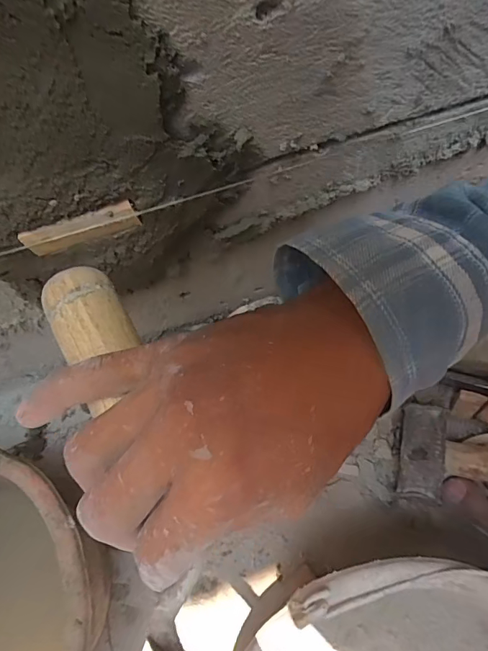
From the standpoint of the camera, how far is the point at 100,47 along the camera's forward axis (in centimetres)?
16.2

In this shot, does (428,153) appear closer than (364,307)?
No

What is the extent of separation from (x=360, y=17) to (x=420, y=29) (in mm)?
37

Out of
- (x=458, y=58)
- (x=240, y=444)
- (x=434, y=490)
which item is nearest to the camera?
(x=240, y=444)

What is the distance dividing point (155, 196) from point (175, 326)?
0.225 m

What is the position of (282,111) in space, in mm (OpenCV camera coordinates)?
(20, -111, 225)

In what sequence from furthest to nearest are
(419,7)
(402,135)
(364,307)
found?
1. (402,135)
2. (419,7)
3. (364,307)

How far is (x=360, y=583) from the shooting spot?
0.865 feet

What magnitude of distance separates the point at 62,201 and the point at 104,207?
0.021 meters

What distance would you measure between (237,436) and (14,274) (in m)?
0.202

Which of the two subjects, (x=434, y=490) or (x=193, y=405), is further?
(x=434, y=490)

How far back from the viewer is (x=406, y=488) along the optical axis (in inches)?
15.73

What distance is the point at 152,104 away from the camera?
0.186m

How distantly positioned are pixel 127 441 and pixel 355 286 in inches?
3.86

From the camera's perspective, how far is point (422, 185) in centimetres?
33.6

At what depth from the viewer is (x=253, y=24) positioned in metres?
0.177

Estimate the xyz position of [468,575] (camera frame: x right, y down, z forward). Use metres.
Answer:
(0.135, 0.150, 0.260)

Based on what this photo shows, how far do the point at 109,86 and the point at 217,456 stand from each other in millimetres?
150

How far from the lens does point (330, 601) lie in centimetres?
25.7

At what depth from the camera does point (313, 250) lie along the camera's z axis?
17.2 centimetres

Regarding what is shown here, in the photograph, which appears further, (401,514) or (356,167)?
(401,514)

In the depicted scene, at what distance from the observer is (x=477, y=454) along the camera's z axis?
0.402 m

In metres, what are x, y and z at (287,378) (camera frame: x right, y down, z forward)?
(0.015, 0.018, 0.146)
